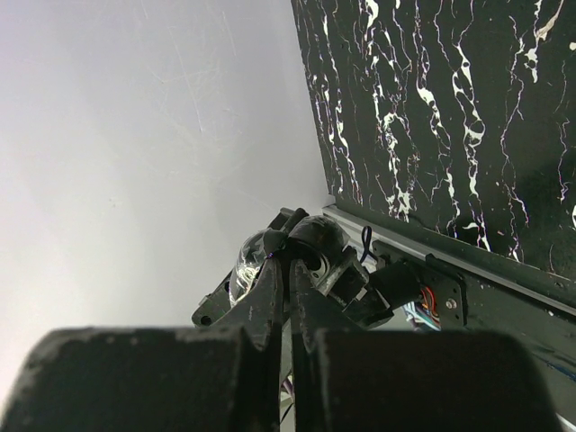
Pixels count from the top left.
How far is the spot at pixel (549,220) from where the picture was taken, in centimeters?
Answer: ~31.4 centimeters
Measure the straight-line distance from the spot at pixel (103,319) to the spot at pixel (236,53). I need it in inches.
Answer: ~22.8 inches
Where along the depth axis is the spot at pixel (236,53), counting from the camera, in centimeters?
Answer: ~65.6 centimeters
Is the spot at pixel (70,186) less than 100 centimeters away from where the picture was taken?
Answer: yes
